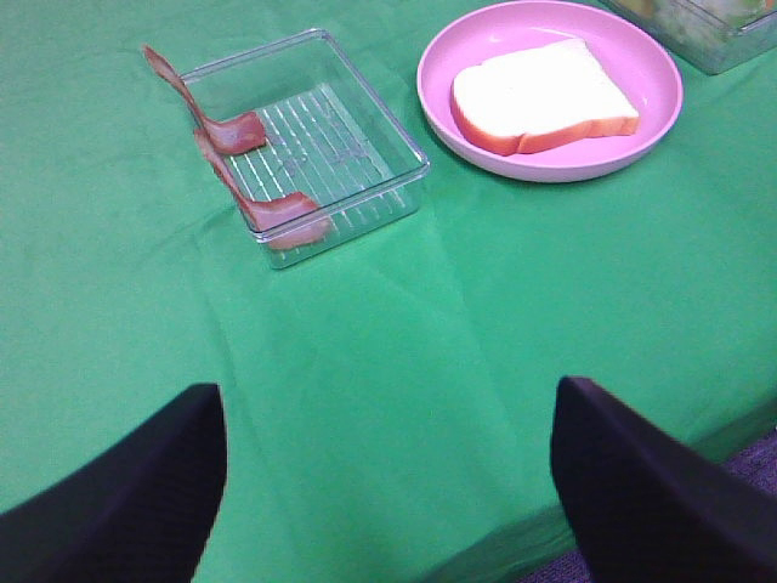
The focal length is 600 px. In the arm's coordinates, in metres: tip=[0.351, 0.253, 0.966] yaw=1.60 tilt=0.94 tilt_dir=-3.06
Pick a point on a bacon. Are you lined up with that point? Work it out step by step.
Bacon: at (238, 134)
Going straight down, the gripper lands at: (402, 570)
Error right in the image: about -0.134 m
Error up in the image: about 0.328 m
Image right, in the arm's axes = (cos(yaw), sin(yaw)) = (cos(1.60), sin(1.60)) = (-0.029, 1.000)
Image up, in the arm's axes = (-sin(yaw), cos(yaw)) = (-1.000, -0.029)
Move = error right * image right + error up * image up = -0.134 * (-0.029, 1.000) + 0.328 * (-1.000, -0.029) = (-0.324, -0.144) m
Goal = tip + move = (0.351, 0.253) + (-0.324, -0.144) = (0.027, 0.109) m
Distance to move = sqrt((-0.324)^2 + (-0.144)^2) = 0.355 m
Lined up (within 0.02 m)? 0.355 >= 0.02, so no
